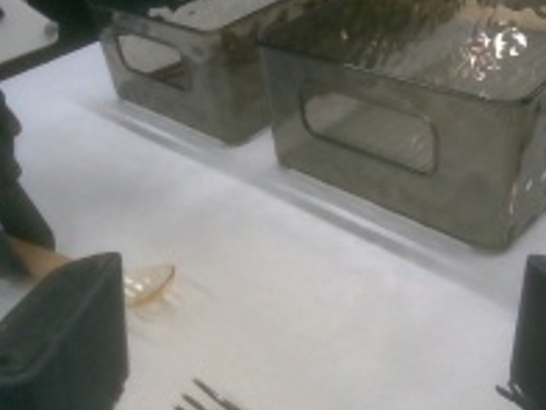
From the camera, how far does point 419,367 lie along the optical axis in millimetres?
231

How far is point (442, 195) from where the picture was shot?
27.9 cm

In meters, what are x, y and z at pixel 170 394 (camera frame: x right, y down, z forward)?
(-0.041, 0.076, 0.236)

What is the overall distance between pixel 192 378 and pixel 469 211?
0.14m

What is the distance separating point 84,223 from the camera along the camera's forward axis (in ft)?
1.14

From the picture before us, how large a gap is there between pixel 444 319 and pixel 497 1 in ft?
1.06

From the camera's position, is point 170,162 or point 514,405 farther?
point 170,162

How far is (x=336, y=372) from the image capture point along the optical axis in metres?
0.23

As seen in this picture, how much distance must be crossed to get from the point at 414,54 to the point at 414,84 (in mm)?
186

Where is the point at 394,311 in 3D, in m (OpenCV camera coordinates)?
(0.052, 0.046, 0.257)

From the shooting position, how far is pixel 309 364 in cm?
24.0

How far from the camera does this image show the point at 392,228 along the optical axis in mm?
303

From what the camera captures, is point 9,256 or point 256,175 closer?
point 9,256

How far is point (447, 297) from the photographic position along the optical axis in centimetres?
26.0

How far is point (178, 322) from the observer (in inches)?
10.60

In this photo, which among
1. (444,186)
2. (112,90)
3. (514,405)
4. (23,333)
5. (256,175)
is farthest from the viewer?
(112,90)

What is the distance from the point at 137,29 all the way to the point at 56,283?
350 mm

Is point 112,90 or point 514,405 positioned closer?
point 514,405

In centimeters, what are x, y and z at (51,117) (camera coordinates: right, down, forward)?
(-17.2, -6.7, 47.0)

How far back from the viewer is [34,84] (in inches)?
20.89

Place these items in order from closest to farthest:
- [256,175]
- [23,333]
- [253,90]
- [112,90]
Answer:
1. [23,333]
2. [256,175]
3. [253,90]
4. [112,90]

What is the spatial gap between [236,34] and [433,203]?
156 mm
